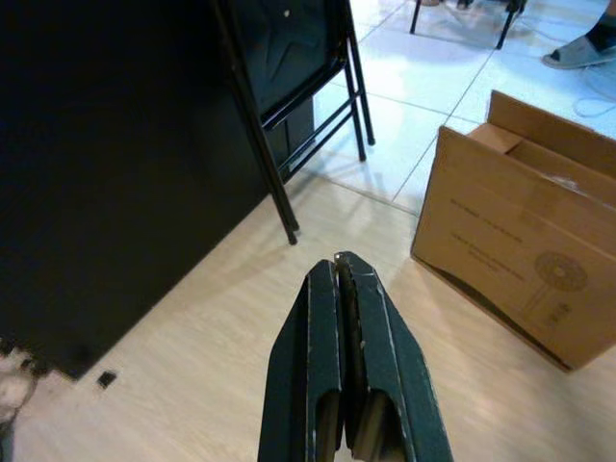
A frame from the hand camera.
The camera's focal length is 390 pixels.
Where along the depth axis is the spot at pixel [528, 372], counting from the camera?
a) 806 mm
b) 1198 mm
a
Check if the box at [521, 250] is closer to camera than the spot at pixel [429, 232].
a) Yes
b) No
a
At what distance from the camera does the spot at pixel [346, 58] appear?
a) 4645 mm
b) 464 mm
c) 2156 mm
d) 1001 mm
d
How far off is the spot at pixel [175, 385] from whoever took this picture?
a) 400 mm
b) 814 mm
b
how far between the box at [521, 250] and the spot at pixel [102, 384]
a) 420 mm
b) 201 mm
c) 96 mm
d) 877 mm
d
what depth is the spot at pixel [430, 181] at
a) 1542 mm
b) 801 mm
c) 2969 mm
b
